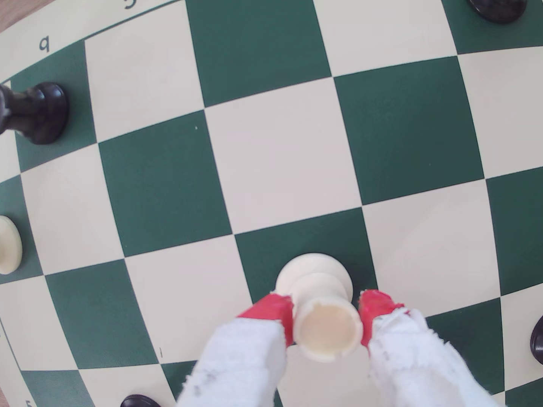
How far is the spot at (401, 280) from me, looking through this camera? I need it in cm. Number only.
13.0

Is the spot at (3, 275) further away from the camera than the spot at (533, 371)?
Yes

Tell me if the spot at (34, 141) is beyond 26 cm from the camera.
No

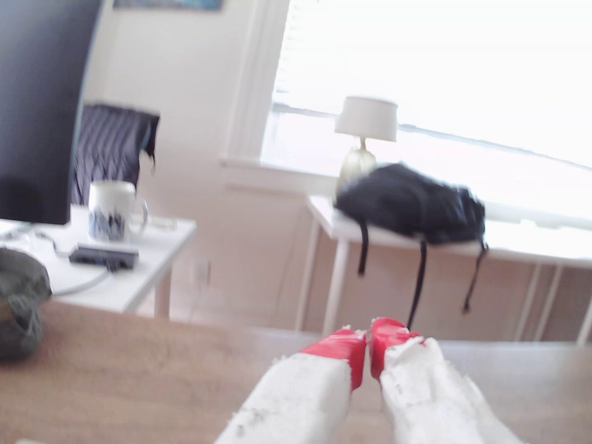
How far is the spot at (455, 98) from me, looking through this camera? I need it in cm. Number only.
199.8

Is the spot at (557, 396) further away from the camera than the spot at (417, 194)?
No

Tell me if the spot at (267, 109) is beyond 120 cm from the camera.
Yes

